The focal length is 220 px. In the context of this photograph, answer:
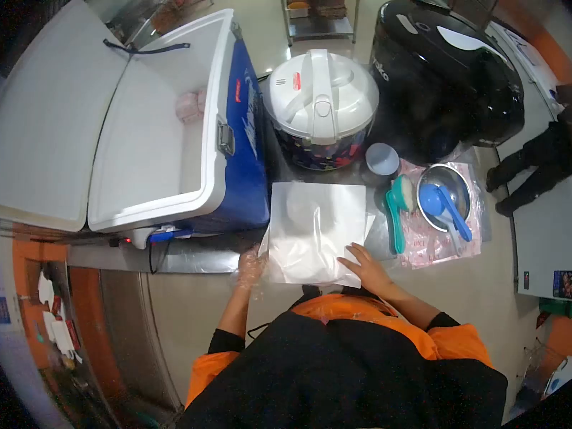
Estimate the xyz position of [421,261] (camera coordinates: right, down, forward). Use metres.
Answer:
(0.365, 0.129, 0.504)

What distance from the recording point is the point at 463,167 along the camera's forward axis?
51.7 centimetres

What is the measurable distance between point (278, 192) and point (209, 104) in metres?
0.328

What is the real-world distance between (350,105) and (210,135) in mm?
267

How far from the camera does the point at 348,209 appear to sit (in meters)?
0.541

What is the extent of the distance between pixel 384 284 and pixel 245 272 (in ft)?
1.058

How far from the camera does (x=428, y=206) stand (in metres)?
0.494

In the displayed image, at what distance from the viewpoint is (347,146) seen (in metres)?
0.458

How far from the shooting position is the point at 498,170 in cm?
105.2

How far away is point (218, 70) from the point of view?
290 mm

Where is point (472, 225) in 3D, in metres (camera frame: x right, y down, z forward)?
(0.563, 0.032, 0.484)

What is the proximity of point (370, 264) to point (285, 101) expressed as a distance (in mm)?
407

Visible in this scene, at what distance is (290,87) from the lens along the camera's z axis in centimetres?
39.4

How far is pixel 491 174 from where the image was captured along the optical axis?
1.082 m

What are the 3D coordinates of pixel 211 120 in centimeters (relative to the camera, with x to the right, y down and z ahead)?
(-10.4, -13.0, 27.2)

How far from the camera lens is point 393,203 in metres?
0.530

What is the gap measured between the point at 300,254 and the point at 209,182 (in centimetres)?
35.6
